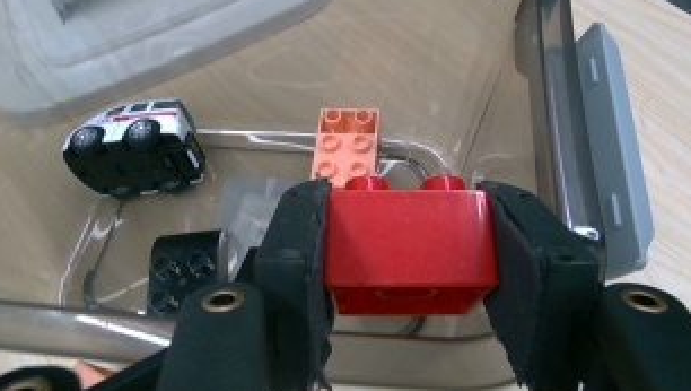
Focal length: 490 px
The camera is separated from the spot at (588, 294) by 7.0 centimeters.
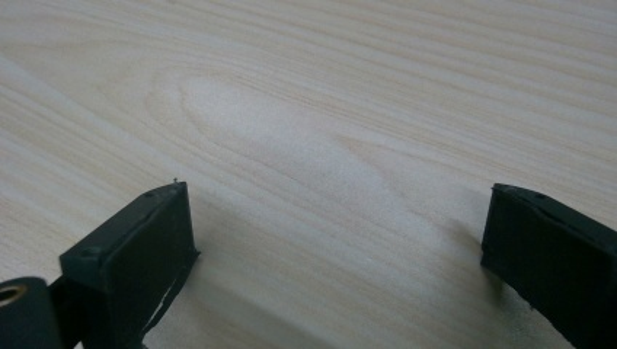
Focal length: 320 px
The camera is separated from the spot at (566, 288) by 6.3 centimeters.
